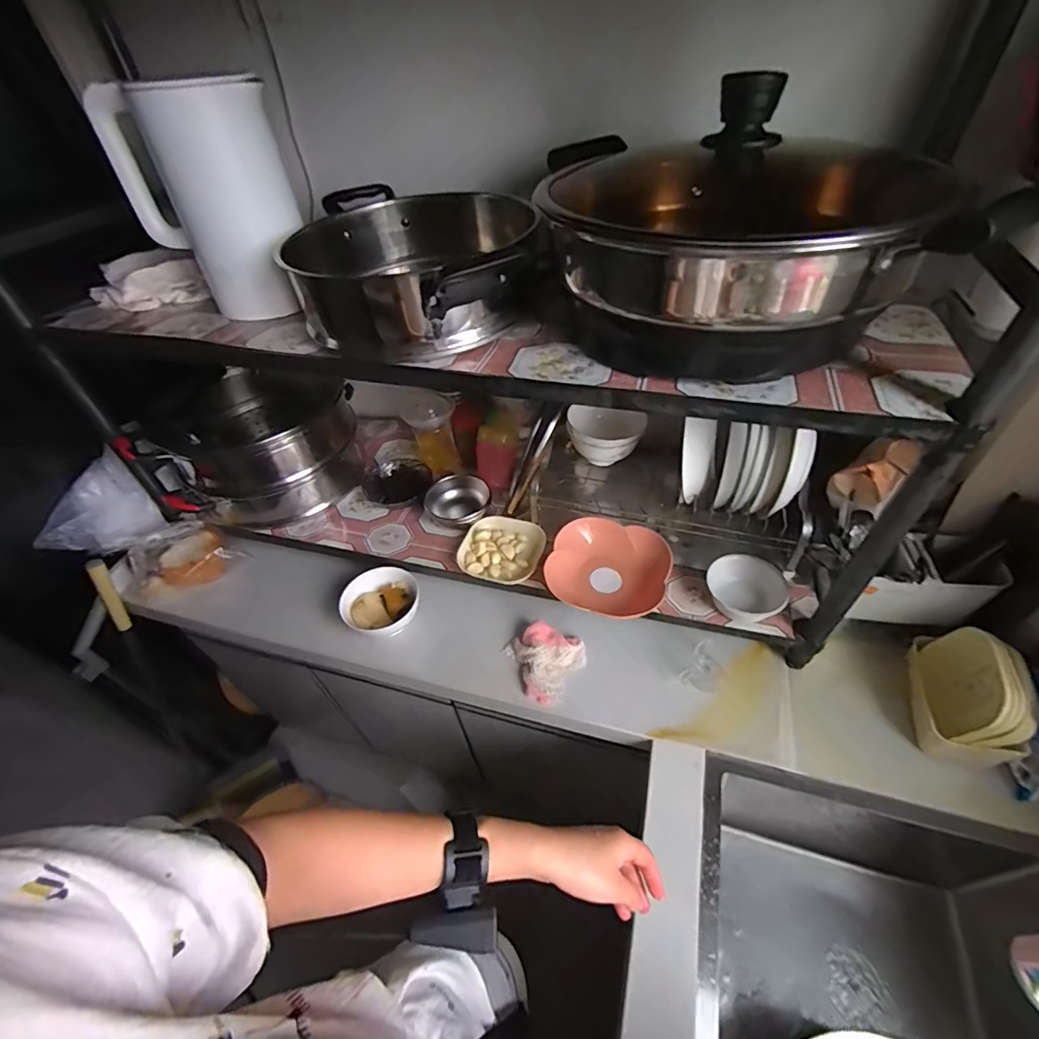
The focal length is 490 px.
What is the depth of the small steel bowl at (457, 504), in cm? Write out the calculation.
Opposite edges: (423, 501), (491, 501)
Physical size ≈ 12.5 cm
Apparent size = 491 − 423 = 68 px
Distance = focal length × physical size / apparent size = 490 × 12.5 / 68 = 90.1 cm
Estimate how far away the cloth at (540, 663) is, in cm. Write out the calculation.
Opposite edges: (578, 637), (529, 699)
Physical size ≈ 12.6 cm
Apparent size = √((578 − 529)² + (699 − 637)²) = 79 px
Distance = focal length × physical size / apparent size = 490 × 12.6 / 79 = 78.2 cm
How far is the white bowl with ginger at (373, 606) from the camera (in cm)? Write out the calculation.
Opposite edges: (338, 601), (418, 601)
Physical size ≈ 13.7 cm
Apparent size = 418 − 338 = 80 px
Distance = focal length × physical size / apparent size = 490 × 13.7 / 80 = 83.9 cm
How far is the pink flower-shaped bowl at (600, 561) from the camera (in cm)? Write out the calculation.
Opposite edges: (542, 567), (672, 567)
Physical size ≈ 20.5 cm
Apparent size = 672 − 542 = 130 px
Distance = focal length × physical size / apparent size = 490 × 20.5 / 130 = 77.3 cm
